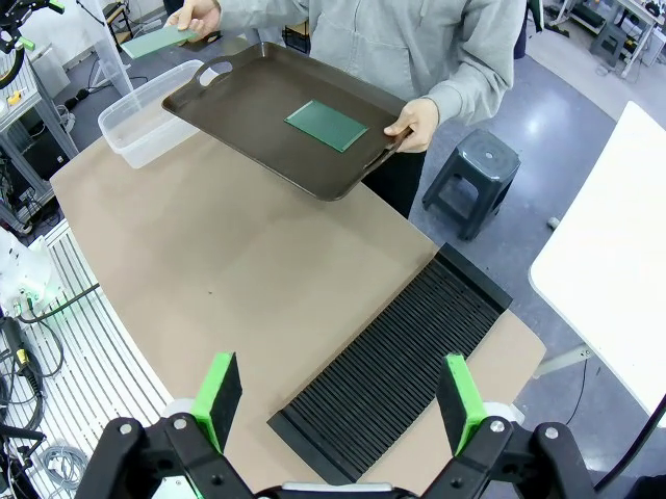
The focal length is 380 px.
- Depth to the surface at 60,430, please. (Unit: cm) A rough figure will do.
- The depth is 68 centimeters.
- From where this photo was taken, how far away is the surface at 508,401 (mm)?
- Around 633 millimeters.
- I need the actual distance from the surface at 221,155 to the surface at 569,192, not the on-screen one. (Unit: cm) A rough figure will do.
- Estimated: 208 centimeters.
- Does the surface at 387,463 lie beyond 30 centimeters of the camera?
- Yes
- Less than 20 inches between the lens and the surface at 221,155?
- No
